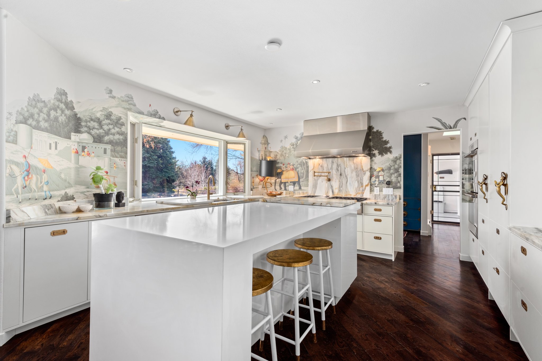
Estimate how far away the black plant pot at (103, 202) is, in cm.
263.5
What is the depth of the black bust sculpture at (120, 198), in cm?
283.0
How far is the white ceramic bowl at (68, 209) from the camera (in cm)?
231.4
